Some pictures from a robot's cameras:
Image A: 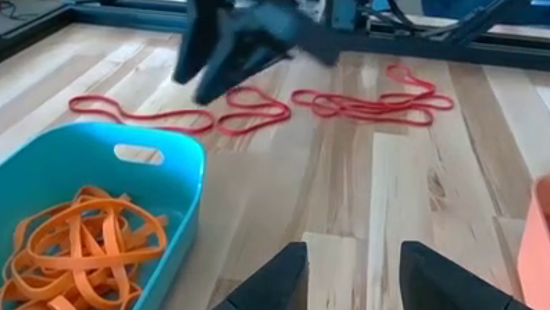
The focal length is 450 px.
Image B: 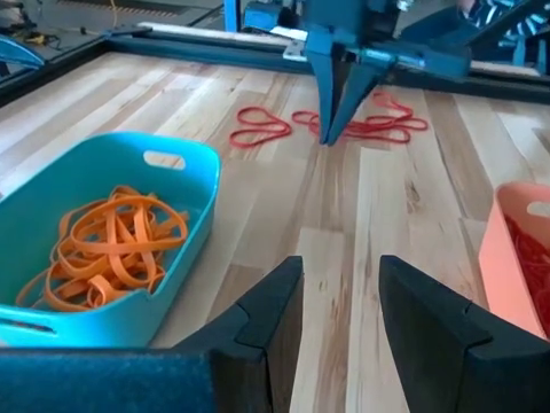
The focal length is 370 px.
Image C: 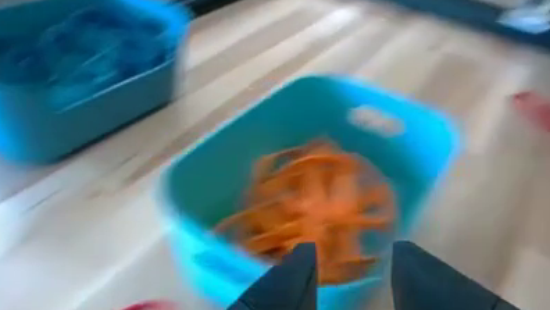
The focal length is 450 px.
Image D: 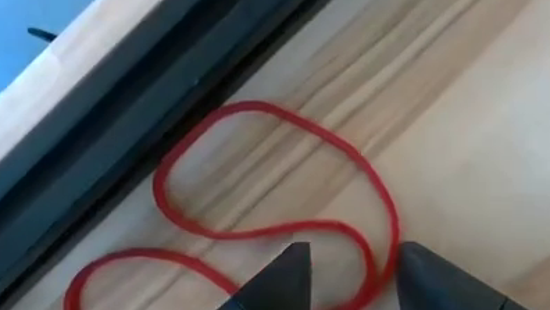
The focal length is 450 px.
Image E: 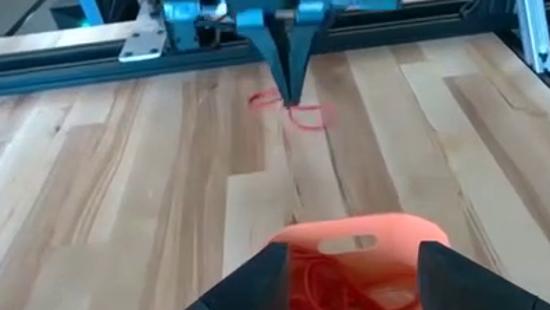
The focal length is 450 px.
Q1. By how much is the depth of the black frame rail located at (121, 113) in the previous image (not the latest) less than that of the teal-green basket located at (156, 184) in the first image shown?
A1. 19.2 cm

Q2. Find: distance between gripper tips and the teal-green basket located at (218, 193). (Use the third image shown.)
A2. About 14.5 cm

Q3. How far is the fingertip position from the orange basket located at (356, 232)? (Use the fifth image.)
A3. About 13.9 cm

